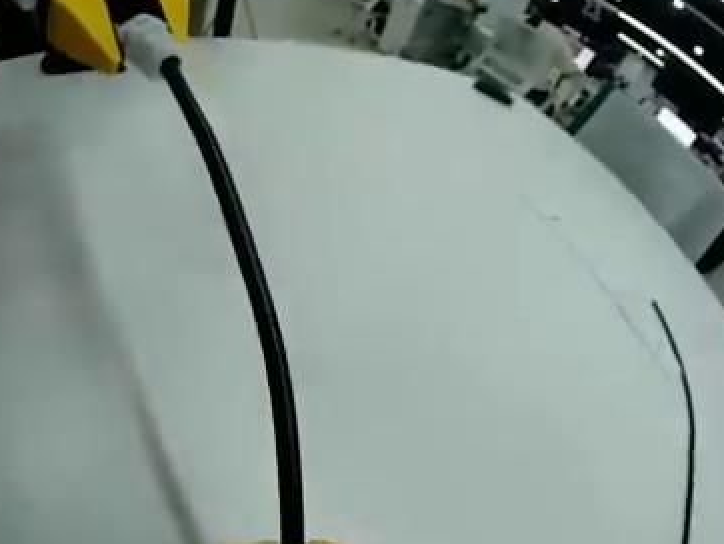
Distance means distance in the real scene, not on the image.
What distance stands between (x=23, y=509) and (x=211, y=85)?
0.46 metres

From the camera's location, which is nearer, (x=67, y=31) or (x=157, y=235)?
(x=67, y=31)

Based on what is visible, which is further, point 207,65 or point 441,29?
point 441,29

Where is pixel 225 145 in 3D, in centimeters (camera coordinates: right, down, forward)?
(-11.3, -11.3, 34.2)

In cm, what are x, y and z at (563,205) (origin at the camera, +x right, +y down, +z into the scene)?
(29.4, -10.4, 56.3)

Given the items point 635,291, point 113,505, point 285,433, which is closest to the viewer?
point 285,433

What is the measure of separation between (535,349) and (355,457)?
0.586ft

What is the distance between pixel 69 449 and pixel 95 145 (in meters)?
0.26

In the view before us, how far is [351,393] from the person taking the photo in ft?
0.69

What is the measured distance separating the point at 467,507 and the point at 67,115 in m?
0.44

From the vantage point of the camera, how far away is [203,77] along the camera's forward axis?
448 millimetres

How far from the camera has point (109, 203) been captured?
0.802 ft

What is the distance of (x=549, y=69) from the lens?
2.82 meters

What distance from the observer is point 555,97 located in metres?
3.35

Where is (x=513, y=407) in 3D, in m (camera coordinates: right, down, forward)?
(0.099, 0.081, 0.248)

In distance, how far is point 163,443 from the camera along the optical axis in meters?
0.15

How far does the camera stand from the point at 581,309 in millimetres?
374

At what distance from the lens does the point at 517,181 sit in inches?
21.33

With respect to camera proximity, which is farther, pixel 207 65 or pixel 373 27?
pixel 373 27

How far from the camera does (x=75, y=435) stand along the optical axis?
139 mm

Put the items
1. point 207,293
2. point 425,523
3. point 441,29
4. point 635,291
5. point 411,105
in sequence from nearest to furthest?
point 425,523 → point 207,293 → point 635,291 → point 411,105 → point 441,29

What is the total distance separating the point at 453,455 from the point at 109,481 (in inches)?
6.66

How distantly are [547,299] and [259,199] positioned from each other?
25.8 cm
